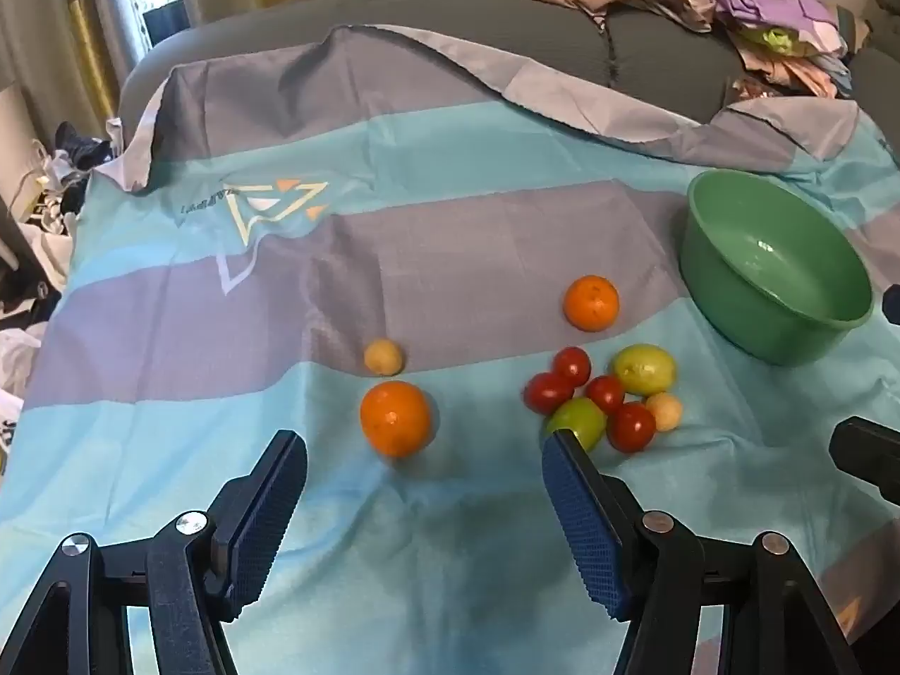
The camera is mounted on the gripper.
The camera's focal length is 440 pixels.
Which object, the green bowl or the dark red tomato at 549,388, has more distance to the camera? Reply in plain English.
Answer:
Seen from the camera, of the green bowl and the dark red tomato at 549,388 the further one is the green bowl.
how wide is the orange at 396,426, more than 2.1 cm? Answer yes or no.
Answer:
yes
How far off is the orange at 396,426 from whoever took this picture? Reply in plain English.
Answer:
From the lens, the orange at 396,426 is about 24 cm away.
